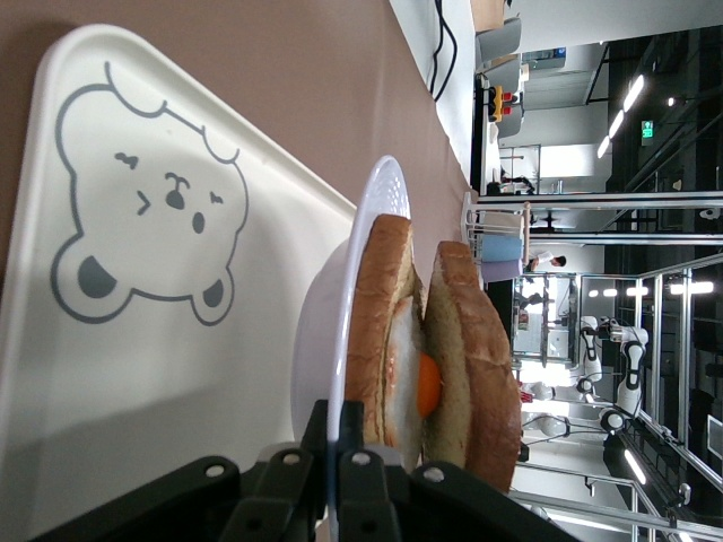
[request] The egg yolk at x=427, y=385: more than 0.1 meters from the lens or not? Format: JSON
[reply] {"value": true}
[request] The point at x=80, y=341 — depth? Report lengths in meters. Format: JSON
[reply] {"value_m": 0.162}
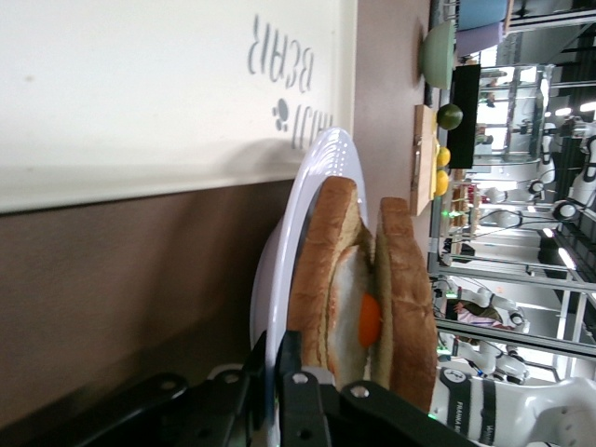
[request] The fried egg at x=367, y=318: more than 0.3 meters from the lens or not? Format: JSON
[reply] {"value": false}
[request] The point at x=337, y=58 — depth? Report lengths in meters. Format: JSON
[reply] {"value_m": 0.293}
